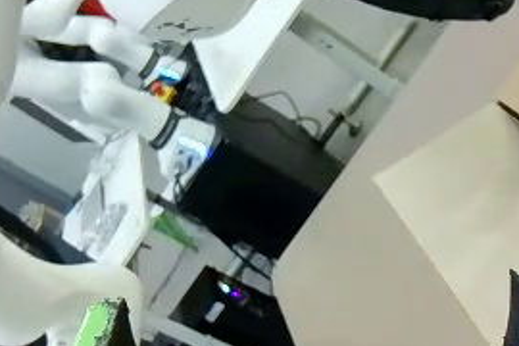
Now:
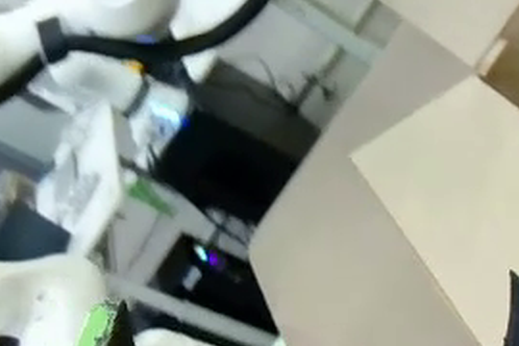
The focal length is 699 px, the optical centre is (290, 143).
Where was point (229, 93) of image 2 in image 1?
[256, 126]
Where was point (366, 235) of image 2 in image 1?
[387, 260]
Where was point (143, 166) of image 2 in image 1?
[169, 198]
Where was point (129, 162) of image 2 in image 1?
[156, 195]
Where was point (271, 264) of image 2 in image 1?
[294, 288]
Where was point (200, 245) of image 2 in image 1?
[224, 278]
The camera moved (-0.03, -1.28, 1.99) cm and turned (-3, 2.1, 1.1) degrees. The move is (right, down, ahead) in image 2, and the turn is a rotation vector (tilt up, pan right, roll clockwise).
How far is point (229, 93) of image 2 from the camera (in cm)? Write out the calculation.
In image 1: (256, 126)
Lens distortion: small
Without the rotation = (256, 126) rotated by (3, -2.1, -1.1) degrees = (229, 90)
Parallax in y = 90 - 93 = -3 px, too small to triangulate
Estimated depth ≈ 217.9 cm
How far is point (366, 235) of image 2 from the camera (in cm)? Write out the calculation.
In image 1: (387, 260)
Lens distortion: small
Without the rotation = (387, 260) rotated by (3, -2.1, -1.1) degrees = (362, 221)
Parallax in y = 221 - 235 = -14 px
Pixels from centre = 221 - 143 = 78 px
Depth = (focal length × move down - pixels from centre × move ahead) / parallax = (699 × (-1.28) - 78 × 1.99) / (-14) = (-894.72 - 155.22) / (-14) = -1049.94 / (-14) = 75.0 cm
